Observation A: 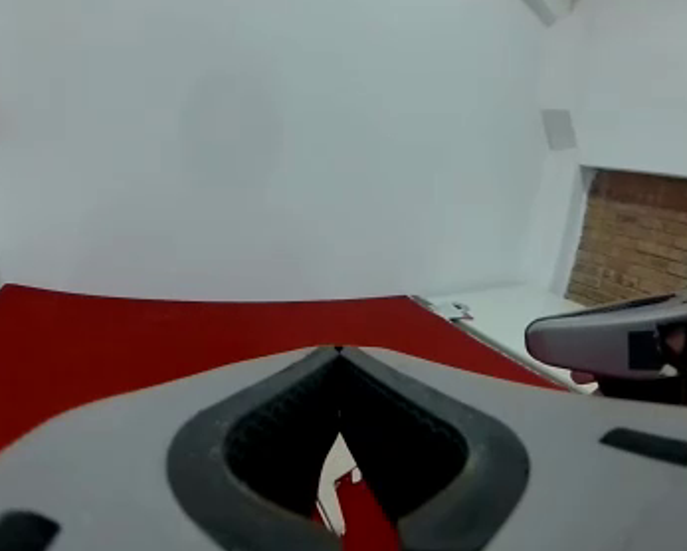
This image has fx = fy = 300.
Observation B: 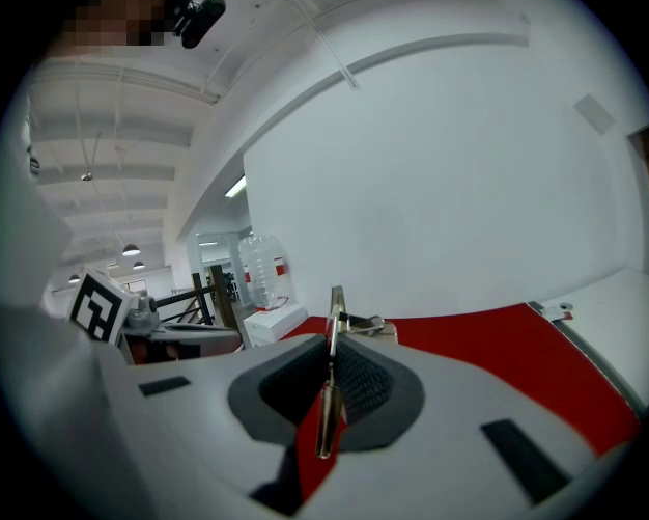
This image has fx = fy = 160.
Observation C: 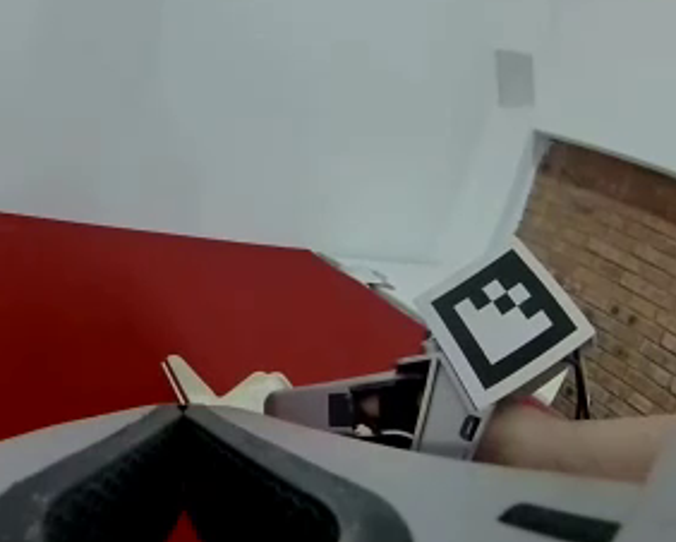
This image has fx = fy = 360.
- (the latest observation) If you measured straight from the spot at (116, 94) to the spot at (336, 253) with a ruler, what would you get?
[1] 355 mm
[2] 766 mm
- [2] 766 mm
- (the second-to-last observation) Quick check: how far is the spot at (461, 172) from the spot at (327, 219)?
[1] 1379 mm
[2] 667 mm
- [2] 667 mm
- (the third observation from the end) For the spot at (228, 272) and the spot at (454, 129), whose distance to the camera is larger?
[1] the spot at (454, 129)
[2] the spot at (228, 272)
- [1] the spot at (454, 129)
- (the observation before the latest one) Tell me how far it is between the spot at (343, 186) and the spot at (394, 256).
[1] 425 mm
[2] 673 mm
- [1] 425 mm
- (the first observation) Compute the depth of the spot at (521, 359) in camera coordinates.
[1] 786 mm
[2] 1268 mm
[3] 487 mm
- [1] 786 mm
